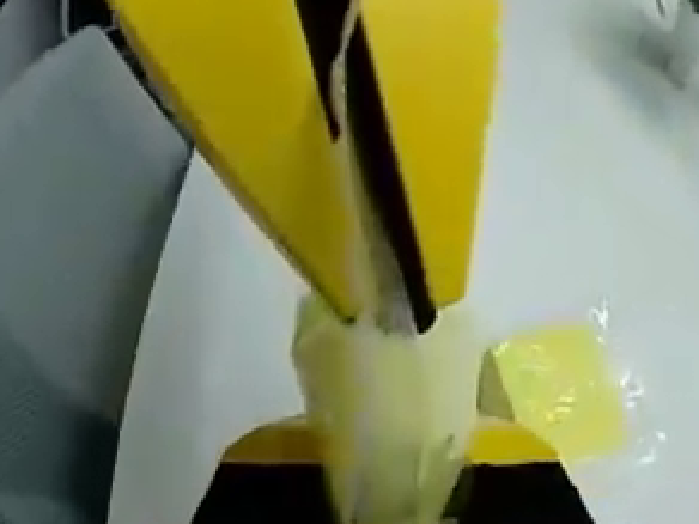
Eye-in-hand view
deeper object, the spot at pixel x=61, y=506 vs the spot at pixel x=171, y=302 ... the spot at pixel x=171, y=302
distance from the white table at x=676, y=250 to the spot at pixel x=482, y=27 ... 43 centimeters
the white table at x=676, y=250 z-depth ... 39 centimeters
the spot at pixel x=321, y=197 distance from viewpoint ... 7 centimeters
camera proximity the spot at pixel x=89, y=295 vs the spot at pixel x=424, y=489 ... the spot at pixel x=424, y=489
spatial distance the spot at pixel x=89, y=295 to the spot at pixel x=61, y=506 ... 17 centimeters
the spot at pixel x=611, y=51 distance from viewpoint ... 63 centimeters
